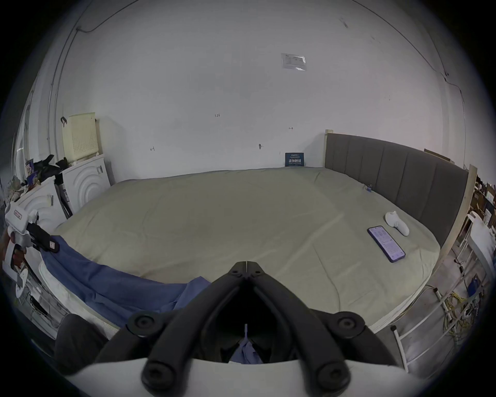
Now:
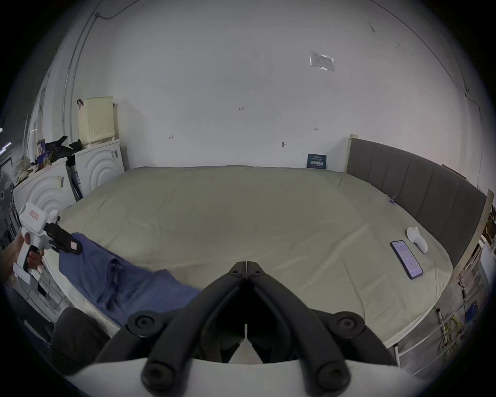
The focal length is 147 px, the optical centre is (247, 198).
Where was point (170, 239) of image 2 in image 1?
[155, 245]
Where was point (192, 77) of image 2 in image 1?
[168, 89]
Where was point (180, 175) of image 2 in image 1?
[163, 185]
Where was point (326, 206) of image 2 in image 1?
[300, 202]
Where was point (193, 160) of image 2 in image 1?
[175, 169]
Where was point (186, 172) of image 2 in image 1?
[168, 182]
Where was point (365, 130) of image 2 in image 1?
[340, 124]
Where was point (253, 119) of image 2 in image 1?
[229, 124]
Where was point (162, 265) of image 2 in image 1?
[149, 268]
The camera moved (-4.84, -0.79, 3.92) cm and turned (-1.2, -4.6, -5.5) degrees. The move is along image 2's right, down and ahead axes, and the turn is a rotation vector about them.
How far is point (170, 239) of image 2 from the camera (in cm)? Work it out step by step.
Match in image 1: (155, 245)
Lens distortion: too large to triangulate
Depth ≈ 37.9 cm
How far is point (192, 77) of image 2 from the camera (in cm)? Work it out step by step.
Match in image 1: (168, 89)
Lens distortion: too large to triangulate
Depth ≈ 88.7 cm
